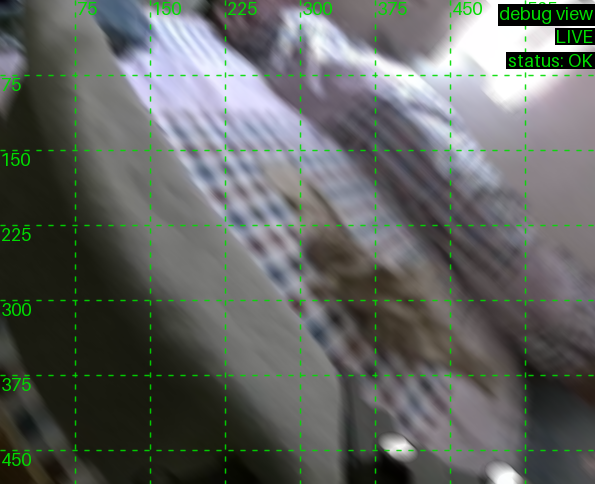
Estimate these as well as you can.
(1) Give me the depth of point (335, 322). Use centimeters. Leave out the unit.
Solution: 51.0
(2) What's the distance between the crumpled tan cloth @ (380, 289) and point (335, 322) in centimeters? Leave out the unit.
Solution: 8.9
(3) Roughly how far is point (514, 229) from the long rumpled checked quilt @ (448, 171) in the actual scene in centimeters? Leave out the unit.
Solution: 25.9
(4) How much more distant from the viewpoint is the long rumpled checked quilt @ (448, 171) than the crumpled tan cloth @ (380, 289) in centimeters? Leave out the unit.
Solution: 35.0
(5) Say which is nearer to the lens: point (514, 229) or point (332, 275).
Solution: point (332, 275)
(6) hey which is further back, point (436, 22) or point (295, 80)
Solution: point (436, 22)
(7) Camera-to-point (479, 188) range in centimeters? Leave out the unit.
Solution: 87.8
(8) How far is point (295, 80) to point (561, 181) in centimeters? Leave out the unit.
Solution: 105.5
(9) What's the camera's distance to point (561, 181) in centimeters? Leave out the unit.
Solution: 106.6
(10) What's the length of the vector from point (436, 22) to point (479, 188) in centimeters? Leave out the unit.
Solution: 77.9
